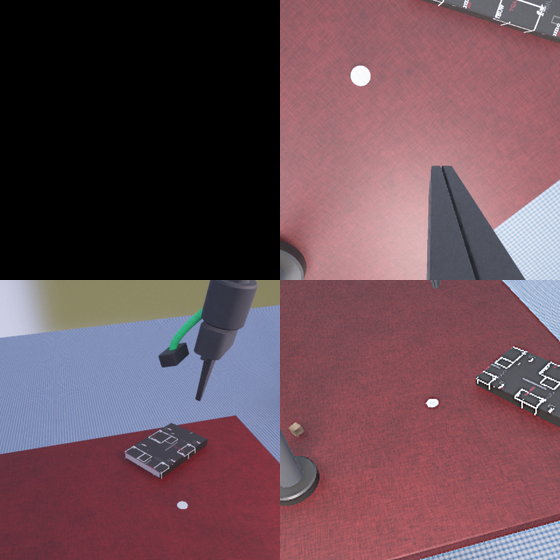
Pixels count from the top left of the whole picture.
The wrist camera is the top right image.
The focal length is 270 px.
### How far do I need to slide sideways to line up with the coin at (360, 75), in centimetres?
left 4.4

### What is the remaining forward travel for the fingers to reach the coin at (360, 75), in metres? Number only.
0.252

